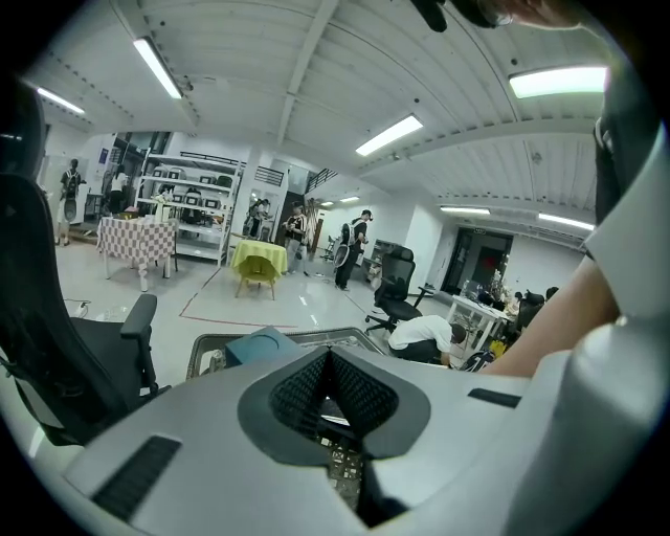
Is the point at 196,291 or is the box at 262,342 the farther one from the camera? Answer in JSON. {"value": "point at 196,291"}
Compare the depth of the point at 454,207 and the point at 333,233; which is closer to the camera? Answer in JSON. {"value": "point at 454,207"}
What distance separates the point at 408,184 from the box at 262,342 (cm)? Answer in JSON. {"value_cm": 448}
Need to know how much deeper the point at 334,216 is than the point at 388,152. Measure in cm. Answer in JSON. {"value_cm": 297}
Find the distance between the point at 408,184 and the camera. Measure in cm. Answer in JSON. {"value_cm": 353}
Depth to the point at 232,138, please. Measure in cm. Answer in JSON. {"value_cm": 249}
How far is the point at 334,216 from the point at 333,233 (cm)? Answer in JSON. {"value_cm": 67}
